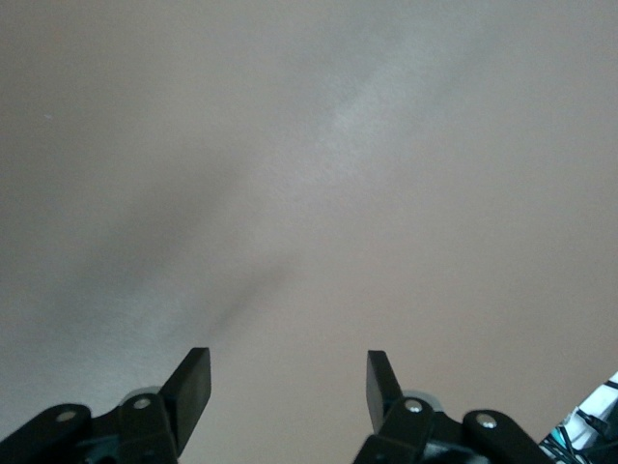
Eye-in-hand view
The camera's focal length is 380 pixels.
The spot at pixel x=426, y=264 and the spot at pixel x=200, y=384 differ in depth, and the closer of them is the spot at pixel x=200, y=384.
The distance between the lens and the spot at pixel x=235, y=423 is thirty-five centimetres.
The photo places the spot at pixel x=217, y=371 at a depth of thirty-four centimetres.
